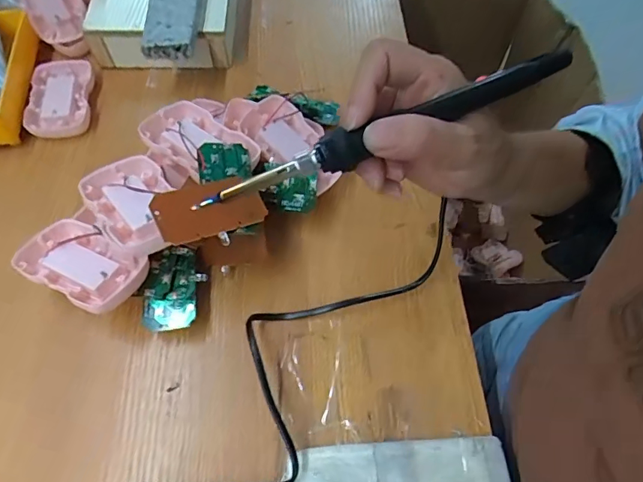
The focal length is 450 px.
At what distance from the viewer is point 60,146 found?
421mm

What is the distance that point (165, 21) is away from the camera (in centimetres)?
41.5

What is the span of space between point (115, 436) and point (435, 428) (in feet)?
0.71

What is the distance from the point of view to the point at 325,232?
0.38 meters

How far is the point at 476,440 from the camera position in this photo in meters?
0.29

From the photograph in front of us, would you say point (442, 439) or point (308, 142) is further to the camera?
point (308, 142)

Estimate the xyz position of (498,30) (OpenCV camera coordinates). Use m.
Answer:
(0.421, -0.499, 1.089)

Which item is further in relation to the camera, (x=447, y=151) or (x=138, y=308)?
(x=138, y=308)

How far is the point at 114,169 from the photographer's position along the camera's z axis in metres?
0.34

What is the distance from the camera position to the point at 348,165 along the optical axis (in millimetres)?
236

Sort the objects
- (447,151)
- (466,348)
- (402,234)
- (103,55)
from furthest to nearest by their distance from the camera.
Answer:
(103,55), (402,234), (466,348), (447,151)

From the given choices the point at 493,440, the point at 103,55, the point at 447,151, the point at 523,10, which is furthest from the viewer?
the point at 523,10

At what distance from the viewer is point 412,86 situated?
0.24 metres

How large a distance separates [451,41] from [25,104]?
3.053 feet

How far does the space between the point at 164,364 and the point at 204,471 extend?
0.08 metres

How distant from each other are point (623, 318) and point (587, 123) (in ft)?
0.61

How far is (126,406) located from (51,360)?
8.0cm

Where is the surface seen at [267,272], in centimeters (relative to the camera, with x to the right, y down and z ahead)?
(-4.3, 2.5, 36.0)

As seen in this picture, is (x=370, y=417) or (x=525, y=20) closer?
(x=370, y=417)

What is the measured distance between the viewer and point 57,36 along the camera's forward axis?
17.93 inches

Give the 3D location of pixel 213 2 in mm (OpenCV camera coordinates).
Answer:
(-107, -237, 457)

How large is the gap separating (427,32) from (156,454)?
973mm

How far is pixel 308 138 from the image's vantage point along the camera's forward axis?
0.39m
